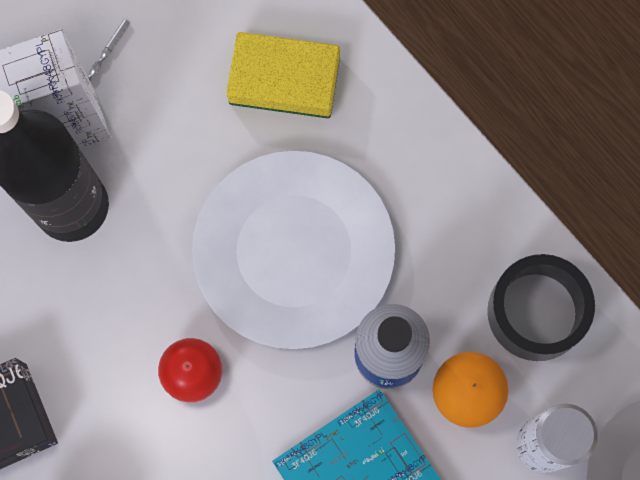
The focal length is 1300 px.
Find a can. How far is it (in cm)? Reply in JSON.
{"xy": [557, 438], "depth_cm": 111.4}
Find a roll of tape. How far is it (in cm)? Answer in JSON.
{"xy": [559, 274], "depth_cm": 125.6}
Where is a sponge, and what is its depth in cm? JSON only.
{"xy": [283, 75], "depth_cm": 129.9}
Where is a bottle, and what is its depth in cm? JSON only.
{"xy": [49, 174], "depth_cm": 110.6}
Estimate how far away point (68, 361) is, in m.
1.27
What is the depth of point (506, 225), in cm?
129.5
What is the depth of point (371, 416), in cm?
123.8
